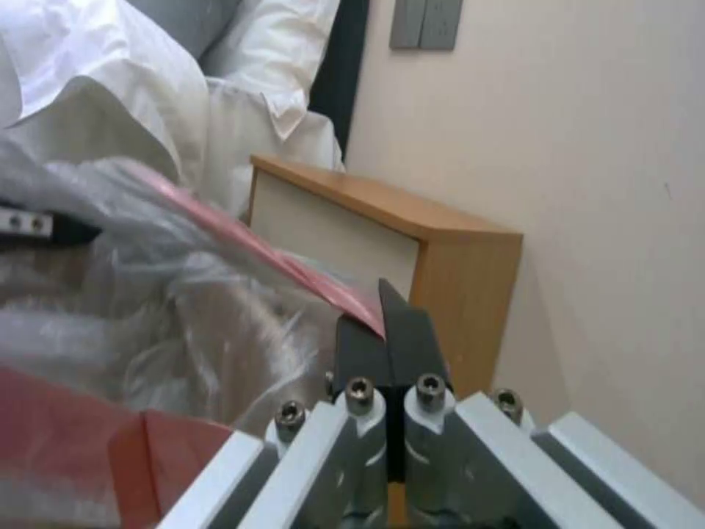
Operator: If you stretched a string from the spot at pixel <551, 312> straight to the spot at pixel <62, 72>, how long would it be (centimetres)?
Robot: About 76.9 centimetres, straight-line.
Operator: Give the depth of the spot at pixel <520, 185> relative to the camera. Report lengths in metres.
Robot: Close to 0.663 metres.
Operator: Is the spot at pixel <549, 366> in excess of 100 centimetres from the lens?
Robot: no
